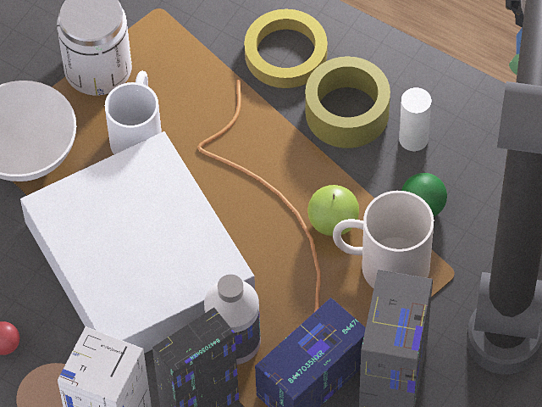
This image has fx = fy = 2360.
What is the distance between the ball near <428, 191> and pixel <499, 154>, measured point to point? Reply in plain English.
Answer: My estimate is 0.14 meters.
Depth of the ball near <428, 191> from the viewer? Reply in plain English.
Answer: The depth is 2.86 meters.
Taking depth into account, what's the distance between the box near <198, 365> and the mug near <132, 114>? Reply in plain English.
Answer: They're about 0.45 meters apart.
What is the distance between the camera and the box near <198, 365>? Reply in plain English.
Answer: Somewhere near 2.63 meters.
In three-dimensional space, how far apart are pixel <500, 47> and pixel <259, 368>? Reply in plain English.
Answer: Roughly 1.50 meters.
